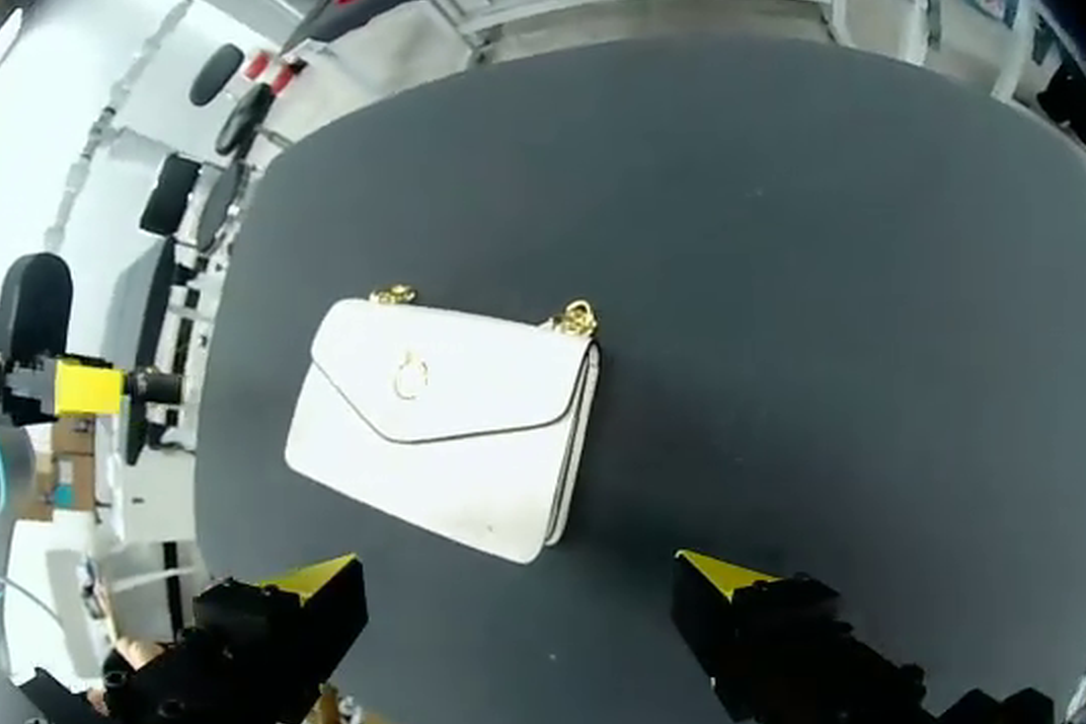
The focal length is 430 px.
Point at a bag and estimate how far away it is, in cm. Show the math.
Position in the image: (448, 420)
Opposite edges: (415, 523), (470, 315)
Apparent size = √((470 - 415)² + (523 - 315)²) = 215 px
True size ≈ 13.1 cm
Depth = focal length · true size / apparent size = 430 · 13.1 / 215 = 26.2 cm
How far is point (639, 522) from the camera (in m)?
0.254
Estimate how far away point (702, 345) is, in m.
0.249
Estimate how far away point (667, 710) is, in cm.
22.3
